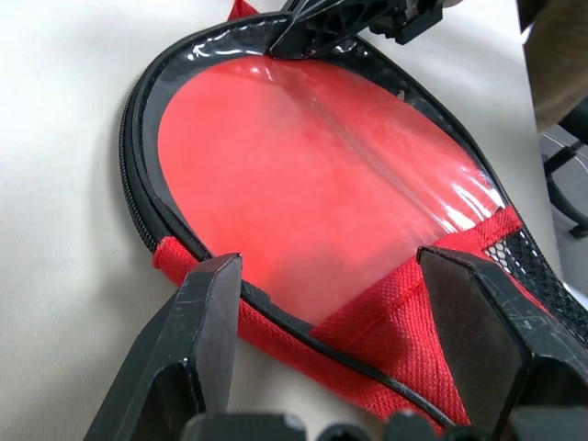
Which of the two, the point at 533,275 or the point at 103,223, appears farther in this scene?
the point at 533,275

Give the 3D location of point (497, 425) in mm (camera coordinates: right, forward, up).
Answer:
(37, 66, -37)

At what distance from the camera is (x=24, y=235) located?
0.115 meters

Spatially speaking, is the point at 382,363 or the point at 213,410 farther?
the point at 382,363

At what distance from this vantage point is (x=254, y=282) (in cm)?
11.9

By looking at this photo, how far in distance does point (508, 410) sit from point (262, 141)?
0.131 meters

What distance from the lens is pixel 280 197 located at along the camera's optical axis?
14.7 centimetres

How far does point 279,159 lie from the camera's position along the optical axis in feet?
0.526

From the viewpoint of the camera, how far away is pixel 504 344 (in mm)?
64

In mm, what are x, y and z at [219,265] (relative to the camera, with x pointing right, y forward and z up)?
(-18, 86, -10)

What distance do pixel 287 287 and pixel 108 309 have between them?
5.5 centimetres

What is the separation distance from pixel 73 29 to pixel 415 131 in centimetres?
18.1

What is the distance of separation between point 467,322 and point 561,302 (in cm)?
12.1

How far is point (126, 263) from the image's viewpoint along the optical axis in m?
0.119

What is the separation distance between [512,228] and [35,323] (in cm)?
19.7

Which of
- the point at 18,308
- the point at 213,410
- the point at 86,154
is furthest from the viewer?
the point at 86,154

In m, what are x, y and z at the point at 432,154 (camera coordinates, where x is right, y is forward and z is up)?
(0.073, 0.192, 0.036)

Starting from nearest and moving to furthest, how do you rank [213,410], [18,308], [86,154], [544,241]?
1. [213,410]
2. [18,308]
3. [86,154]
4. [544,241]

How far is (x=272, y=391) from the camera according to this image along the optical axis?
111mm

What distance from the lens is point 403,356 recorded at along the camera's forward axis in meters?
0.110

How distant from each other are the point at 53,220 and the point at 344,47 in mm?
177

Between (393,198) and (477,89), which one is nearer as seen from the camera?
(393,198)

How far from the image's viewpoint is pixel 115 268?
0.384 feet
